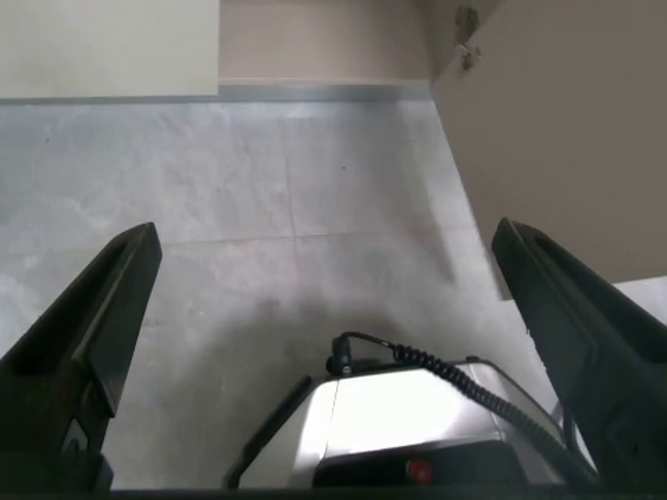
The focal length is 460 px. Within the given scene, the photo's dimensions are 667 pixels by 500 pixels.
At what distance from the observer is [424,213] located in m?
0.91

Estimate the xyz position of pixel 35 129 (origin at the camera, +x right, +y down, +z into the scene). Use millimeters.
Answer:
(-512, -207, 737)

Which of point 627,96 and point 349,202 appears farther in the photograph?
point 349,202

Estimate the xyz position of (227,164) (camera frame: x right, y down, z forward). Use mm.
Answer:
(-196, -157, 820)

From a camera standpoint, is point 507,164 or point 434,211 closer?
point 507,164

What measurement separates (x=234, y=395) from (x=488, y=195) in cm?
52.4

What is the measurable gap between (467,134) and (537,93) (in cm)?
14.8

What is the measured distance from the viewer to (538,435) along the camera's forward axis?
0.59 metres

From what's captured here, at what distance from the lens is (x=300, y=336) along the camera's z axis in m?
0.79

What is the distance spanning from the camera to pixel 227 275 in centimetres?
77.6

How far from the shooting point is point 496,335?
2.910 ft

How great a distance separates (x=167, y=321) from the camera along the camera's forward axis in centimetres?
73.4

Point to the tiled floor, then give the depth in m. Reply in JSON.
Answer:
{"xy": [270, 236], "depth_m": 0.812}

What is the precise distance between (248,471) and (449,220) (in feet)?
1.99

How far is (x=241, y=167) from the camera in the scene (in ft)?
2.71

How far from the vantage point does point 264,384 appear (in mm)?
755

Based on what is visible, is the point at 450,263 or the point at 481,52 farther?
the point at 450,263

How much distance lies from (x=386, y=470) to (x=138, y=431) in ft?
1.31
